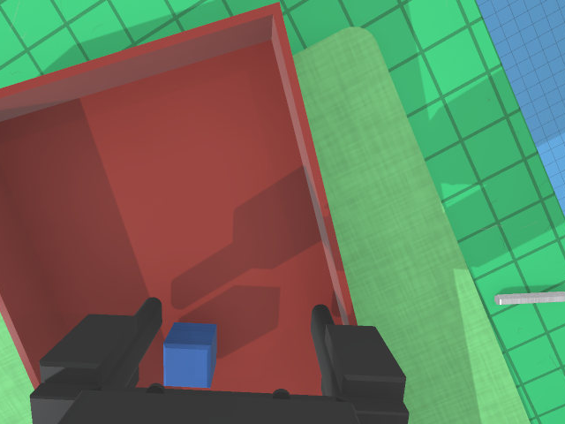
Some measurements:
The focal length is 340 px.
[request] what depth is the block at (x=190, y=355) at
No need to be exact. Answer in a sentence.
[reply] The camera is 6 inches from the block at (x=190, y=355).
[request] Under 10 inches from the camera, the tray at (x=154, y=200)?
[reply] yes
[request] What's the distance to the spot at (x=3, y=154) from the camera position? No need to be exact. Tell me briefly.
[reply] Close to 6 inches.
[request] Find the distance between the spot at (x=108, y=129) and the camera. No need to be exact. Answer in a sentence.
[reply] I'd say 6 inches.
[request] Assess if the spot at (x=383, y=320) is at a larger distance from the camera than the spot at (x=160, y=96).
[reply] yes
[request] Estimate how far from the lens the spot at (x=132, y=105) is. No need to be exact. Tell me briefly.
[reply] 6 inches.
